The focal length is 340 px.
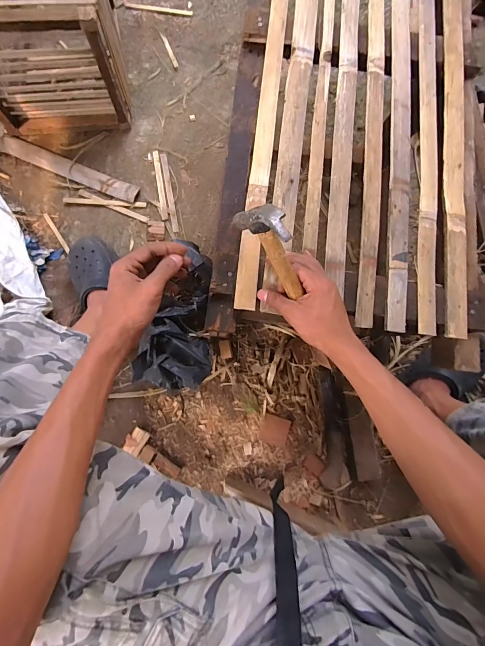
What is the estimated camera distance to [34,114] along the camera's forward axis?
764mm

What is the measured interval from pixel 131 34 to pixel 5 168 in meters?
0.512

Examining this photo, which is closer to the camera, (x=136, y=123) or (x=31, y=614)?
(x=31, y=614)

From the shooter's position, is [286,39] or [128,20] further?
[128,20]

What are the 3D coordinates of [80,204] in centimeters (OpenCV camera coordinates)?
(-40.8, -30.3, 80.8)

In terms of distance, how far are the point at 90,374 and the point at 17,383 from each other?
5.61 inches

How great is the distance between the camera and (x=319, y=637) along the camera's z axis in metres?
0.372

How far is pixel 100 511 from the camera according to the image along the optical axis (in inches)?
14.89

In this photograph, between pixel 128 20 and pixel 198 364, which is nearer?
pixel 198 364

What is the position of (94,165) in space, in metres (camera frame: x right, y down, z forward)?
(-0.376, -0.405, 0.804)

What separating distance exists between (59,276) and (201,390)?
43.5cm

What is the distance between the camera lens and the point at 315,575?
43.1cm

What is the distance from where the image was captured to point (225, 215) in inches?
19.32

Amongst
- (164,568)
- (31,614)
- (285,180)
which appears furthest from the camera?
(285,180)

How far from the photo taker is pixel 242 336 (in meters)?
0.819

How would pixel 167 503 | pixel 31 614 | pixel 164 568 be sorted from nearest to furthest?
pixel 31 614, pixel 164 568, pixel 167 503

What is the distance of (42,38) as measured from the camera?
2.614 ft

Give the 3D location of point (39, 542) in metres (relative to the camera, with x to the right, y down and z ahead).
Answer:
(-0.160, 0.167, 0.285)

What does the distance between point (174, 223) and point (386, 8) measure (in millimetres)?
583

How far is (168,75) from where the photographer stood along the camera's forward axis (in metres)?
0.845

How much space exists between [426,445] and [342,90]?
50.7 cm

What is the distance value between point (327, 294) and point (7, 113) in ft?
2.904

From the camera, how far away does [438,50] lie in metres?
0.514
